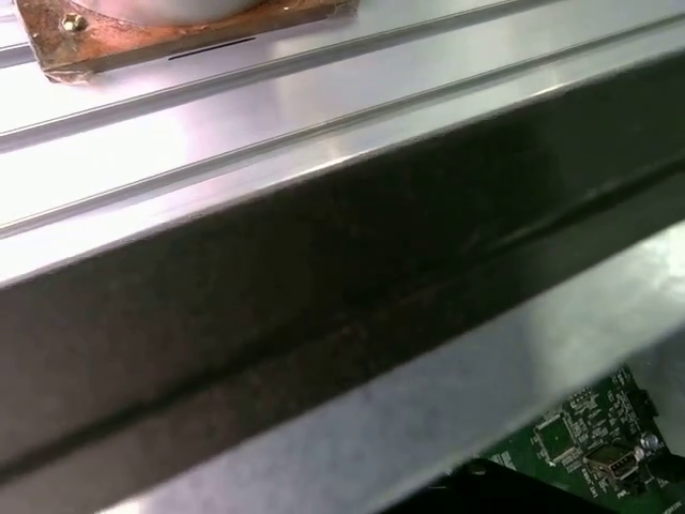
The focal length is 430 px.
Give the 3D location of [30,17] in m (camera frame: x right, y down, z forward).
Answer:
(-0.136, -0.107, 0.184)

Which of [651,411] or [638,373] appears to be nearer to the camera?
[651,411]

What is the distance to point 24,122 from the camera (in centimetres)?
18.3

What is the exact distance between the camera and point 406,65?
0.747ft

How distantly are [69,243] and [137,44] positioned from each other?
0.312 feet

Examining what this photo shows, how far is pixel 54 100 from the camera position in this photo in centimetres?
18.7

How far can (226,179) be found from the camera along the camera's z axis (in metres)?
0.195

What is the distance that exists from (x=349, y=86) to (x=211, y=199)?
0.304ft

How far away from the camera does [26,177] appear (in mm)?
179

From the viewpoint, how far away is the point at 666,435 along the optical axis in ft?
0.645

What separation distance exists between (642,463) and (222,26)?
28.2cm

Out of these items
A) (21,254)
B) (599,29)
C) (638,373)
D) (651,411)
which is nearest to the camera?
(21,254)

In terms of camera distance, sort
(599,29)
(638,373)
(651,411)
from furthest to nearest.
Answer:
(599,29)
(638,373)
(651,411)

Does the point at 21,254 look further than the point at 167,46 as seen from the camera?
No

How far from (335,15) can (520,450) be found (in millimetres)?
231

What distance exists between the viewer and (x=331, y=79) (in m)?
0.218

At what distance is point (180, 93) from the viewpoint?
201 mm

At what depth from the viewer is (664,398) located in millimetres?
215

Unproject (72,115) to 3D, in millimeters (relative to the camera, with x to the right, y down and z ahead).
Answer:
(-120, -65, 188)

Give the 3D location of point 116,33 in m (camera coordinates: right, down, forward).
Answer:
(-0.101, -0.103, 0.190)

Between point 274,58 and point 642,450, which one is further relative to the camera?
point 274,58

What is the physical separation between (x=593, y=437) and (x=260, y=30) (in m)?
0.250

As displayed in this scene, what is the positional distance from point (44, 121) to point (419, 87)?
180mm
